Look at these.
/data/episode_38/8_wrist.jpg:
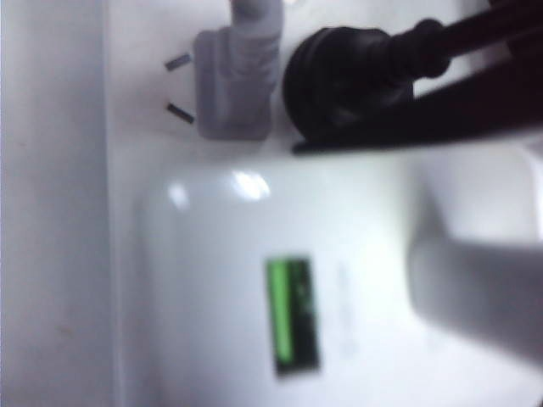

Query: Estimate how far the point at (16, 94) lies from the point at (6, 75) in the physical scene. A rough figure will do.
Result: about 5 millimeters
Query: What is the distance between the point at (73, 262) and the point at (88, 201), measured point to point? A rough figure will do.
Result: about 17 millimeters
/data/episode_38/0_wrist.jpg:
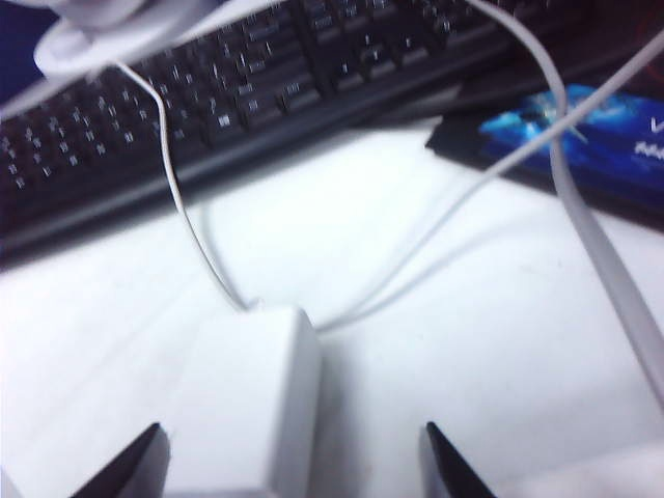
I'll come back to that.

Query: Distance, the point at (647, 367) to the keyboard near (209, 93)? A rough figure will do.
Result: about 264 millimeters
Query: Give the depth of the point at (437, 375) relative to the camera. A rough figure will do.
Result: about 179 millimeters
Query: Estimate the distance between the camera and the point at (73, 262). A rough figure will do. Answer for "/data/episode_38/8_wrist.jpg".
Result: about 103 millimeters
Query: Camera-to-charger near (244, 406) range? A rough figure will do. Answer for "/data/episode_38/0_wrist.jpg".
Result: about 151 millimeters
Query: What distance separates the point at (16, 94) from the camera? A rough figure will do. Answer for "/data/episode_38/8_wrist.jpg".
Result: about 100 millimeters
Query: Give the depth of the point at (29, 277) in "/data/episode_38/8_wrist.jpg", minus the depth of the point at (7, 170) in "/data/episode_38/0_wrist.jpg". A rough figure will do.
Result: -206 millimeters
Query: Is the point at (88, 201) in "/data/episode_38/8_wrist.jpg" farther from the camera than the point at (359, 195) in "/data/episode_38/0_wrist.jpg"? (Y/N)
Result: N
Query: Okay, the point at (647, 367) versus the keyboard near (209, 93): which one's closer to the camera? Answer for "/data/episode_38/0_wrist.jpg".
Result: the point at (647, 367)
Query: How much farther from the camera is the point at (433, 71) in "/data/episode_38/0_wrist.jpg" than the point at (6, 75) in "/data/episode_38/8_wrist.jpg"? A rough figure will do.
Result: 156 millimeters
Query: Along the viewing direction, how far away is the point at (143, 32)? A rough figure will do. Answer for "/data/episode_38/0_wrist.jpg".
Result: about 450 millimeters
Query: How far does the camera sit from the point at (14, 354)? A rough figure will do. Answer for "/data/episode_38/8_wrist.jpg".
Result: about 95 millimeters
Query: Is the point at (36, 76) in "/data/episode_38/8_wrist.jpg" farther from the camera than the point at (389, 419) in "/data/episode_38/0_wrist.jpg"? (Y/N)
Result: N
